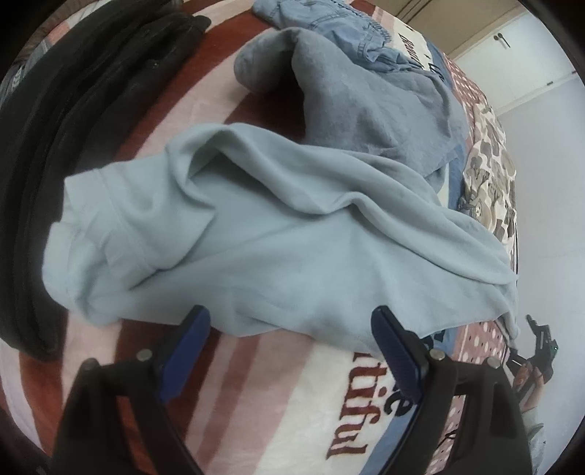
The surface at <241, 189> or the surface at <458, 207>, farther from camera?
surface at <458, 207>
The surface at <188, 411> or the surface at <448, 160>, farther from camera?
surface at <448, 160>
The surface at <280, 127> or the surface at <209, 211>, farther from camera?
surface at <280, 127>
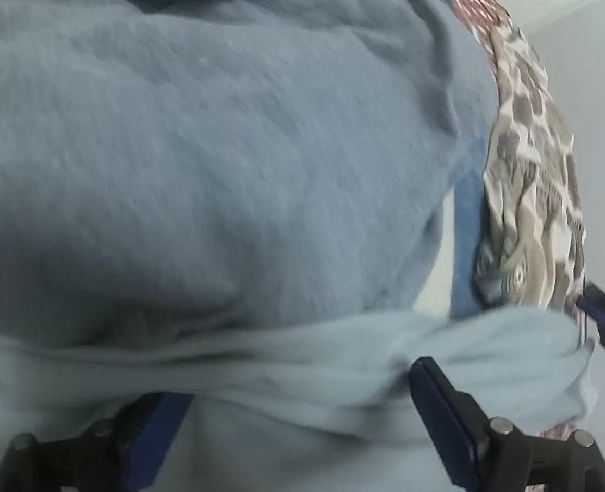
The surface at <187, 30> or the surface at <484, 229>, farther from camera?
surface at <484, 229>
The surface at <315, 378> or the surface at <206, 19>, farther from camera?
surface at <206, 19>
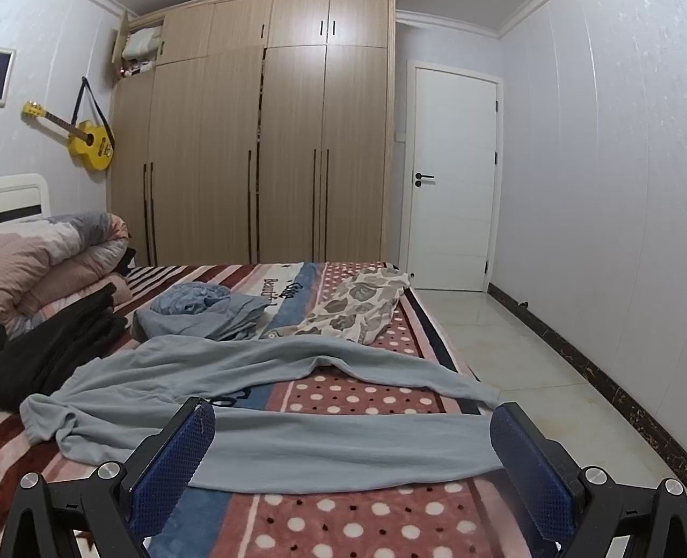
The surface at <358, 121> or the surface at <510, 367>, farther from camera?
surface at <358, 121>
